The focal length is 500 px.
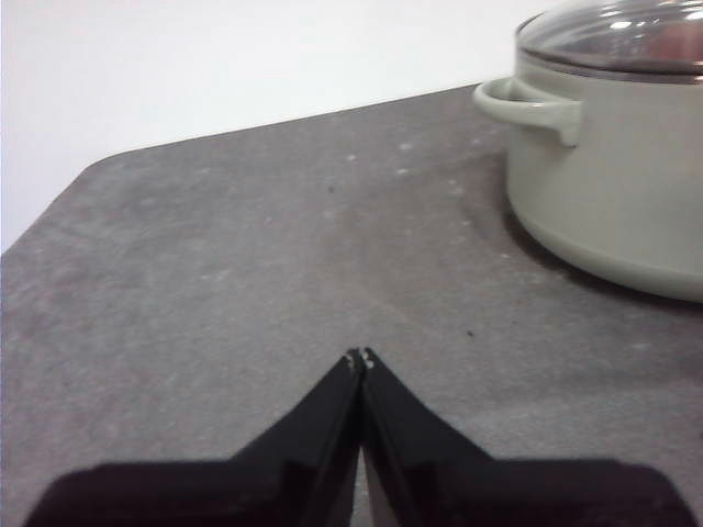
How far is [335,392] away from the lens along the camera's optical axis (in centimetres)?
10.3

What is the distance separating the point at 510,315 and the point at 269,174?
1.198 ft

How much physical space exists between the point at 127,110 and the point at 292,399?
610mm

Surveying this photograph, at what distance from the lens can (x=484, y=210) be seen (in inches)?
16.98

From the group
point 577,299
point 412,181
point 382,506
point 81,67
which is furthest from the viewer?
point 81,67

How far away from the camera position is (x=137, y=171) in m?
0.667

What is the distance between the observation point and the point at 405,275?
36.9 cm

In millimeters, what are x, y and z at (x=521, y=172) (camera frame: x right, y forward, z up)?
(108, 334, 61)

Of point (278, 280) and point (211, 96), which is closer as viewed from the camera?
point (278, 280)

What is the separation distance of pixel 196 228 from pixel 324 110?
0.353 metres

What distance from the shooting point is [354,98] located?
75.9 centimetres

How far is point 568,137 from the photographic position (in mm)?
272

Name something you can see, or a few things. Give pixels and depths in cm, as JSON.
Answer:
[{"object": "pot", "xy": [615, 187], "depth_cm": 26.7}]

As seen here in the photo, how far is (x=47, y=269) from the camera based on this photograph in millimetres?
466

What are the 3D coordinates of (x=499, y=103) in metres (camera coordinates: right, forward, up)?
(0.078, 0.278, 0.089)

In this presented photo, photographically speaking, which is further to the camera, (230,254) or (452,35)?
(452,35)

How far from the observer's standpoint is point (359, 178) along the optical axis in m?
0.534

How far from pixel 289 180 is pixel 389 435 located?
0.496 meters
